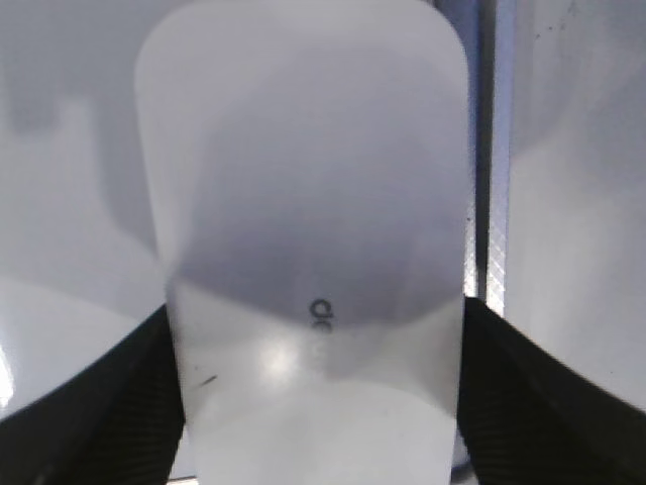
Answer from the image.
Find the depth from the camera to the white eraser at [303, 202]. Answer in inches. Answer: 3.6 in
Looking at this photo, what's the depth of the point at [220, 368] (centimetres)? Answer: 10.3 cm
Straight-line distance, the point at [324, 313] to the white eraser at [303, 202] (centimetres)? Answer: 2.3 cm
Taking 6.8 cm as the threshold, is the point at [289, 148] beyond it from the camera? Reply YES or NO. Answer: YES
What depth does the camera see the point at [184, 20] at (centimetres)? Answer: 8.6 cm
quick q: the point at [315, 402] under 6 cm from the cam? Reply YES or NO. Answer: NO
